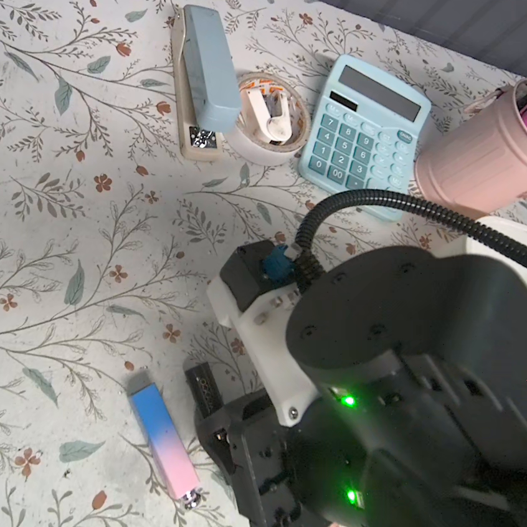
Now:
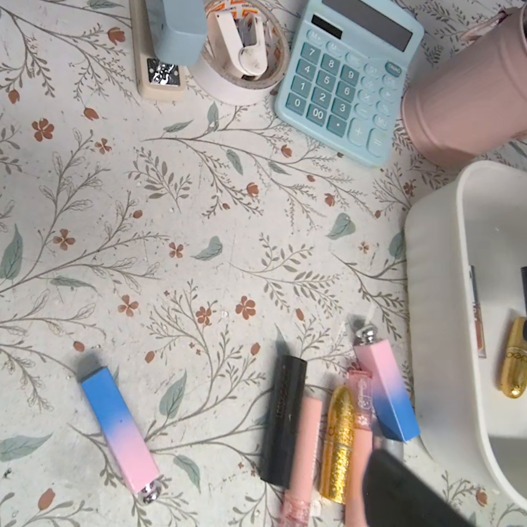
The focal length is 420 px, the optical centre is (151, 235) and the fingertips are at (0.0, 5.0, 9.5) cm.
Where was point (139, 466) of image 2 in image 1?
[183, 477]
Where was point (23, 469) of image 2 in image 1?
[80, 471]
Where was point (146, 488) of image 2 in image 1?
[187, 496]
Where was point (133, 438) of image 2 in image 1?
[177, 451]
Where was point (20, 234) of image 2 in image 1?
[82, 267]
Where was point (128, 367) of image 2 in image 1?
[171, 387]
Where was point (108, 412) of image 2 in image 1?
[154, 425]
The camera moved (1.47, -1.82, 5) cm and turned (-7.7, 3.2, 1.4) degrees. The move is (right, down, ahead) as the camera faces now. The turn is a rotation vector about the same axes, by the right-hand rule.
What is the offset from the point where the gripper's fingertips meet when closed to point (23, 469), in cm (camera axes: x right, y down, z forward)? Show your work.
Same point in image 1: (80, 471)
Lens distortion: small
With the camera's turn undone = (80, 471) rotated by (7.7, -3.2, -1.4) degrees = (66, 405)
Shift in y = 405 − 469 = -64 px
Pixels from centre = 405 − 235 = 170 px
Depth = (focal length × move down − pixels from centre × move ahead) ÷ shift = (420 × (-1.82) − 170 × 5) ÷ (-64) = (-764.4 − 850) ÷ (-64) = -1614.4 ÷ (-64) = 25.2 cm
Right of the camera ≈ -7.7 cm
Down from the camera ≈ 13.2 cm
Offset = (right, down, depth) − fingertips = (-7.7, 13.2, 25.2) − (0.0, 5.0, 9.5) = (-7.7, 8.2, 15.7) cm
Between the fingers? no
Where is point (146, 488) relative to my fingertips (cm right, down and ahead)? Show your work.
Same point in image 1: (187, 496)
Lens distortion: small
With the camera's turn undone = (187, 496) rotated by (7.7, -3.2, -1.4) degrees = (167, 422)
Shift in y = 422 − 488 = -66 px
Pixels from centre = 422 − 235 = 187 px
Depth = (focal length × move down − pixels from centre × move ahead) ÷ shift = (420 × (-1.82) − 187 × 5) ÷ (-66) = (-764.4 − 935) ÷ (-66) = -1699.4 ÷ (-66) = 25.7 cm
Right of the camera ≈ -0.3 cm
Down from the camera ≈ 14.5 cm
Offset = (right, down, depth) − fingertips = (-0.3, 14.5, 25.7) − (0.0, 5.0, 9.5) = (-0.3, 9.5, 16.2) cm
Between the fingers? no
